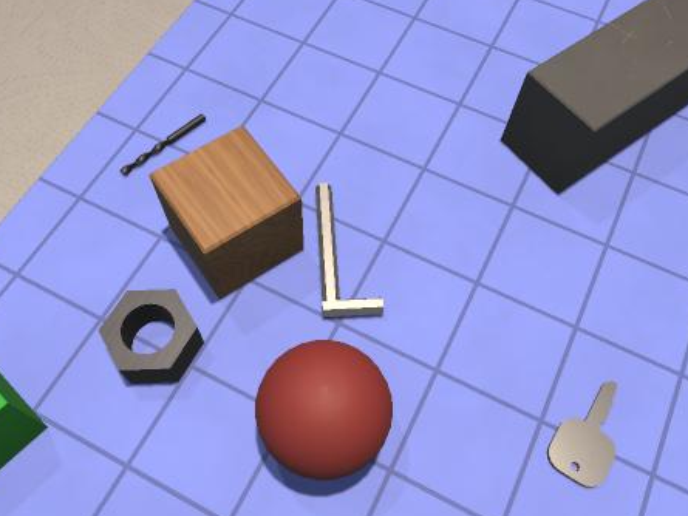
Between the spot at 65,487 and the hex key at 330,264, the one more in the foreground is the spot at 65,487.
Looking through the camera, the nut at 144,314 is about 30.0 cm away.
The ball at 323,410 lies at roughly 23.6 cm from the camera.
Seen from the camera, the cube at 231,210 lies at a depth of 28.2 cm.
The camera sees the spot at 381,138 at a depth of 36.6 cm.
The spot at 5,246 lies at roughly 32.6 cm from the camera.
